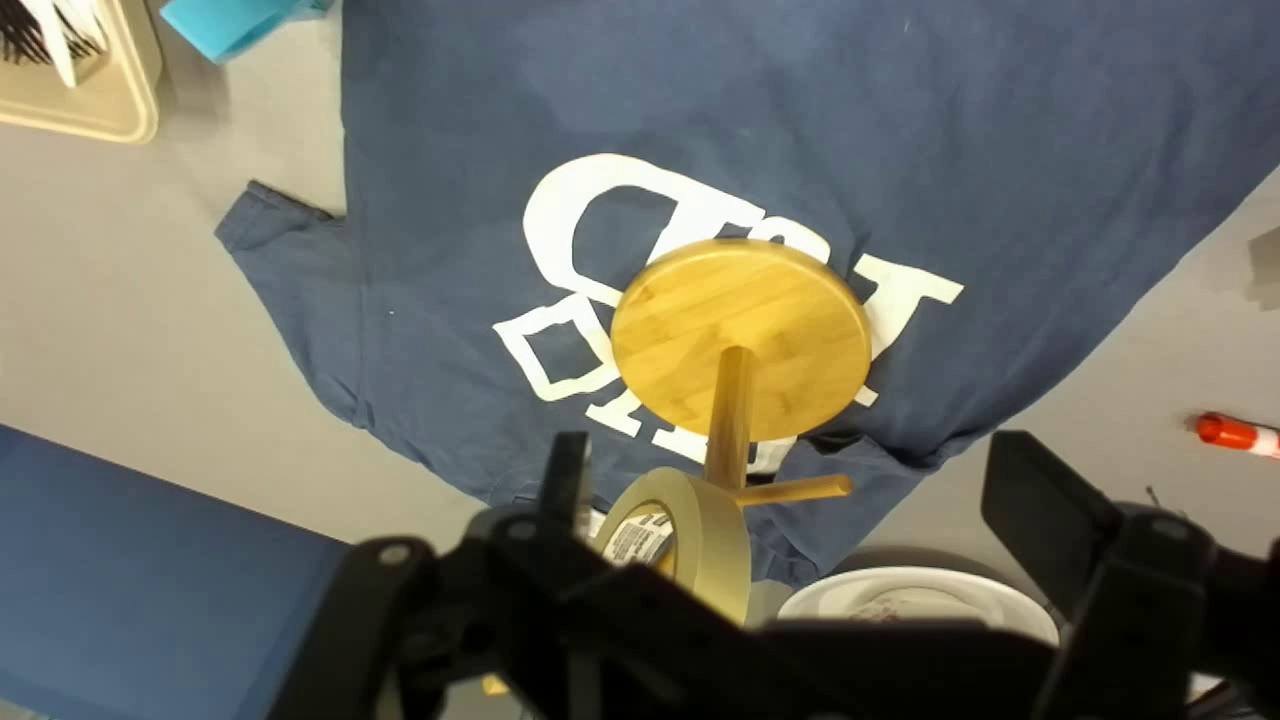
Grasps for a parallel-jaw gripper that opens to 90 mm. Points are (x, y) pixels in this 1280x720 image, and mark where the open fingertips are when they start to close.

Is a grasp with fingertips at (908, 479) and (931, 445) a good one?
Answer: Yes

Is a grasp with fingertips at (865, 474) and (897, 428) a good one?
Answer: Yes

